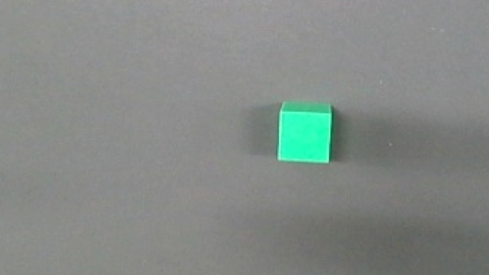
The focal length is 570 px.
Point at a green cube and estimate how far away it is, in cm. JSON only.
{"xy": [304, 128], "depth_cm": 39.2}
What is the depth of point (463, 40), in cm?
40.6
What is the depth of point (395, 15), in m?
0.404
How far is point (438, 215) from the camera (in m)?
0.435
